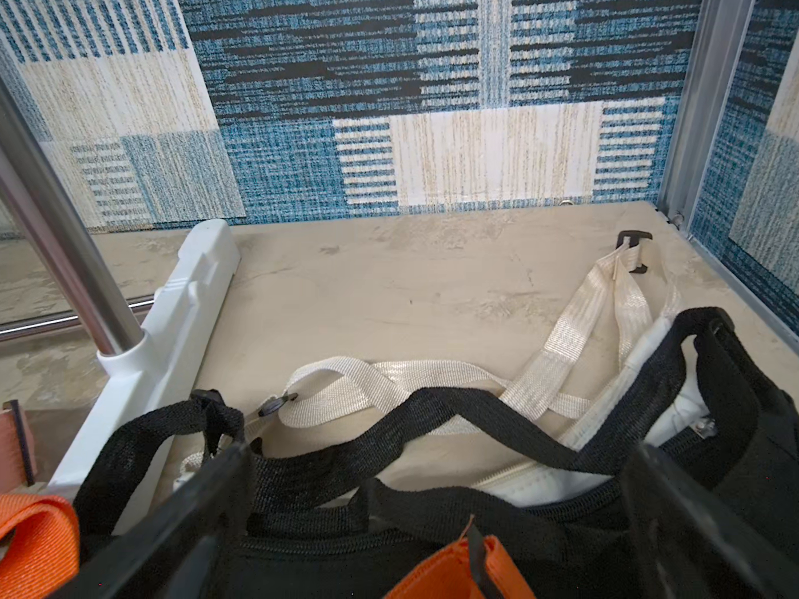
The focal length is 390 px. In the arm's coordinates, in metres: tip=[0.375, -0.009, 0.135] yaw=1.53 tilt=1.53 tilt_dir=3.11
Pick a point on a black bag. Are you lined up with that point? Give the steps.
Black bag: at (758, 477)
Where the gripper would land if lowered straight down: below the image
Gap right in the image ≈ 0.120 m
Gap up in the image ≈ 0.035 m
Image right, in the arm's axes = (cos(yaw), sin(yaw)) = (cos(1.53), sin(1.53)) = (0.041, 0.999)
Image up, in the arm's axes = (-sin(yaw), cos(yaw)) = (-0.999, 0.041)
Move = gap right × image right + gap up × image up = 0.120 × (0.041, 0.999) + 0.035 × (-0.999, 0.041) = (-0.030, 0.121) m
Goal = tip + move = (0.375, -0.009) + (-0.030, 0.121) = (0.345, 0.112) m
Length of the move = √((-0.030)² + 0.121²) = 0.125 m
Lined up (within 0.02 m)? 0.125 ≥ 0.02, so no
